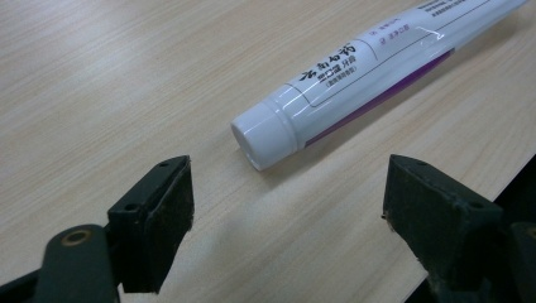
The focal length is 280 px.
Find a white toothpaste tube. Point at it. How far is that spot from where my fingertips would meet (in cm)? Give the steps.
Where the fingertips would meet: pixel (291, 169), depth ≈ 11.4 cm
White toothpaste tube: pixel (381, 62), depth ≈ 13.3 cm
Forward = object depth − fingertip depth = 13.3 − 11.4 = 1.9 cm
Right of the fingertips ≈ 4.5 cm
Down from the fingertips ≈ -5.1 cm
Total distance = √(forward² + right² + down²) = √(1.9² + 4.5² + (-5.1)²) = 7.1 cm
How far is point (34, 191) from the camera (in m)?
0.135
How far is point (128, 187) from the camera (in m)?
0.134
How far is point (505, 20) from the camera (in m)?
0.177
